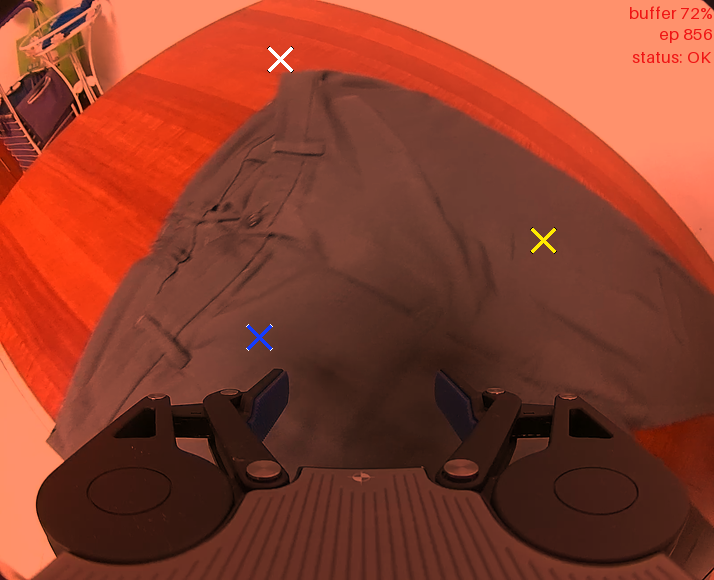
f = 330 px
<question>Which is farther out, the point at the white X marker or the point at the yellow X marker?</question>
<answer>point at the white X marker</answer>
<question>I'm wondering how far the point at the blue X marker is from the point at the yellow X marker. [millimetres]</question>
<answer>263</answer>
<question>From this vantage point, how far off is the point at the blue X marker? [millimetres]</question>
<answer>209</answer>
